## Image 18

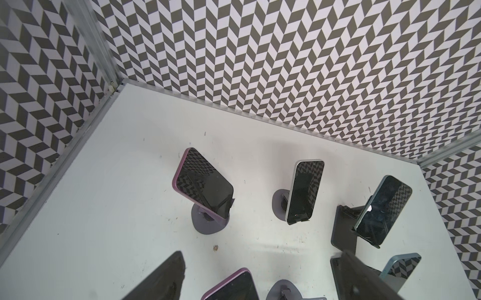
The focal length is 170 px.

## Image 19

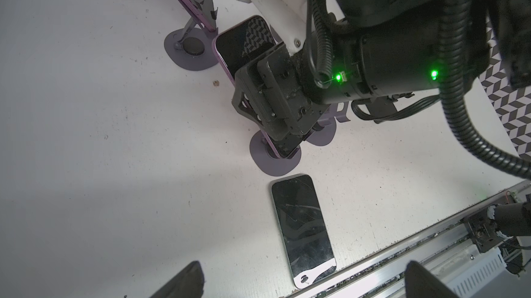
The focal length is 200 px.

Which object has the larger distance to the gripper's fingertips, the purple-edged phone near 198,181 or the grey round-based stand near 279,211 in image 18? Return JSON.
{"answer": "grey round-based stand"}
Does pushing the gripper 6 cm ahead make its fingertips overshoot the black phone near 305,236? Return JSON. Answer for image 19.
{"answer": false}
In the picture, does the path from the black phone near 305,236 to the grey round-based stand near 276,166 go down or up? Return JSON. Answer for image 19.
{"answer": "up"}
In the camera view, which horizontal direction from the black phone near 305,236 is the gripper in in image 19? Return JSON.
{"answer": "left"}
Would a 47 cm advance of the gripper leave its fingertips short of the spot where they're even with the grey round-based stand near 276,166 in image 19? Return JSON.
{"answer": false}
